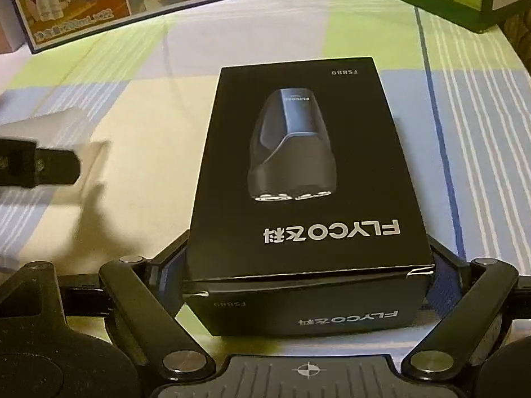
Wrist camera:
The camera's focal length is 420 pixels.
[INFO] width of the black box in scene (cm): 7
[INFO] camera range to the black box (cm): 12
